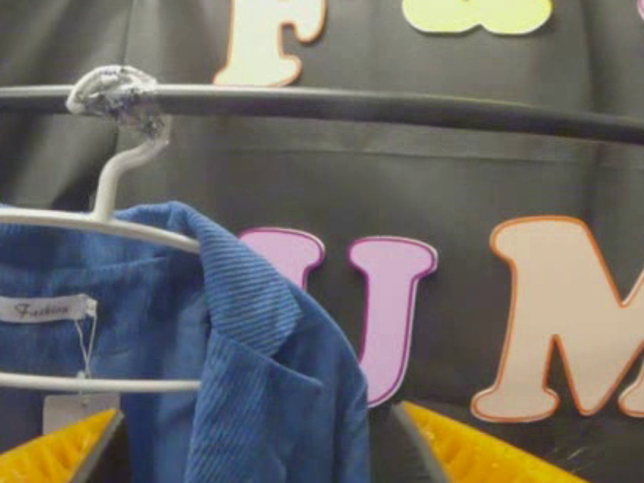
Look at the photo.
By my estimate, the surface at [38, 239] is 214 mm from the camera.
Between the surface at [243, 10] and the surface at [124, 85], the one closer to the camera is the surface at [124, 85].
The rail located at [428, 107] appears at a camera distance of 241 mm.
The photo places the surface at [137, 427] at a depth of 235 mm.
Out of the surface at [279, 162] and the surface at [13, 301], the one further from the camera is the surface at [279, 162].
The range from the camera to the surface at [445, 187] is 638 mm.
